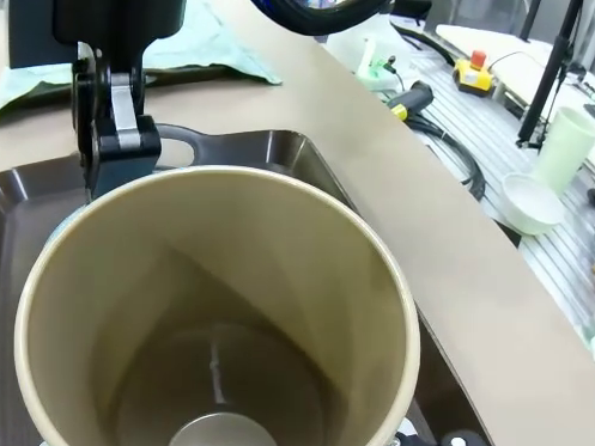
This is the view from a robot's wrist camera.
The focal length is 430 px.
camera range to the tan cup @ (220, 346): 15.7 cm
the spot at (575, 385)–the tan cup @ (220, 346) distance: 27.9 cm
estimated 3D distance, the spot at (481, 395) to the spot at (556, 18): 306.4 cm
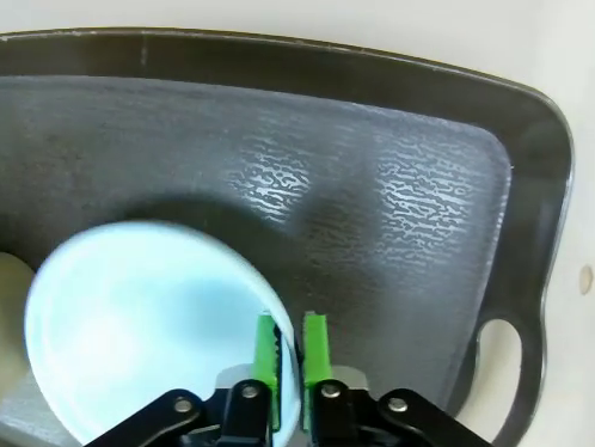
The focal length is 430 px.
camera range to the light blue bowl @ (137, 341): 16.8 cm
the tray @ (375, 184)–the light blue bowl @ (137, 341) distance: 12.1 cm
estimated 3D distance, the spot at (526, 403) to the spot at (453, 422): 10.8 cm
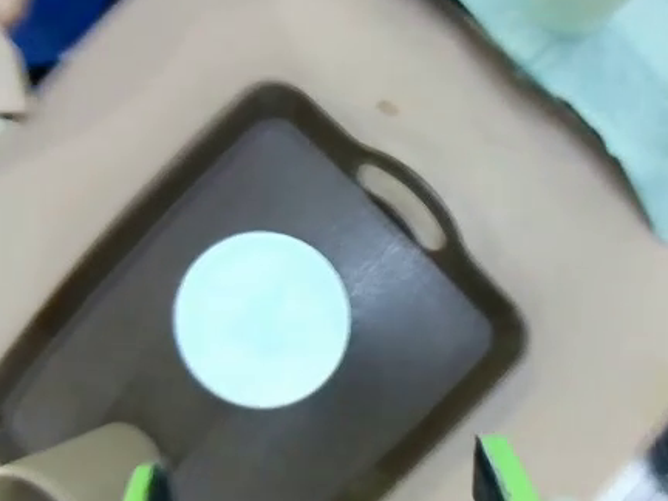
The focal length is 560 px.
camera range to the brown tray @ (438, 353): 41.4 cm
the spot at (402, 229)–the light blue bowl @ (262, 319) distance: 12.9 cm
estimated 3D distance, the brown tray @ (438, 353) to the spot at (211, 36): 31.4 cm
